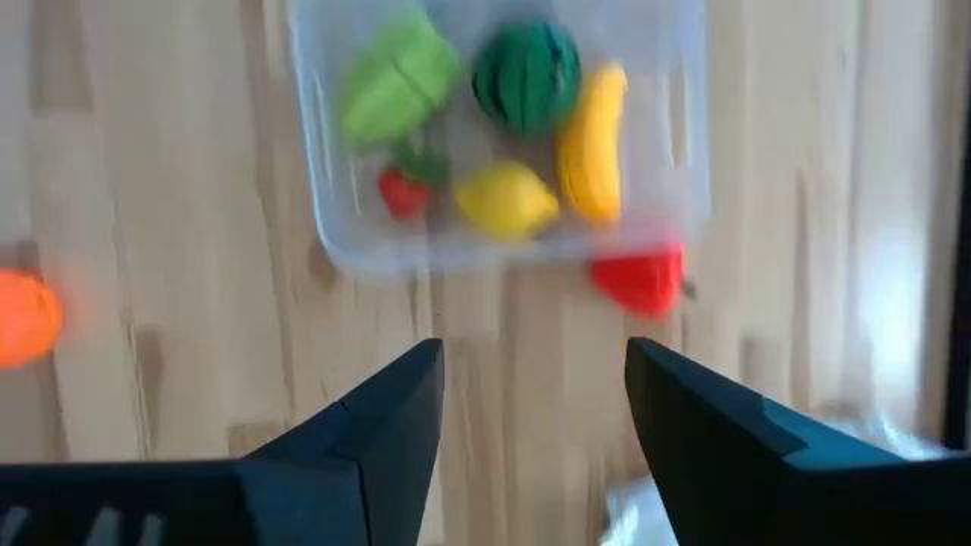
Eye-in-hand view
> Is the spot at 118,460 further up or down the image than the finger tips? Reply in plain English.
In the image, the spot at 118,460 appears further down.
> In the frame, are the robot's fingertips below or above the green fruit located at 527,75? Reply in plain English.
In the frame, the robot's fingertips are below the green fruit located at 527,75.
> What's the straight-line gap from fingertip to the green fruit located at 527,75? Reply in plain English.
Distance from the claw tips to the green fruit located at 527,75 is estimated at 20.0 centimeters.
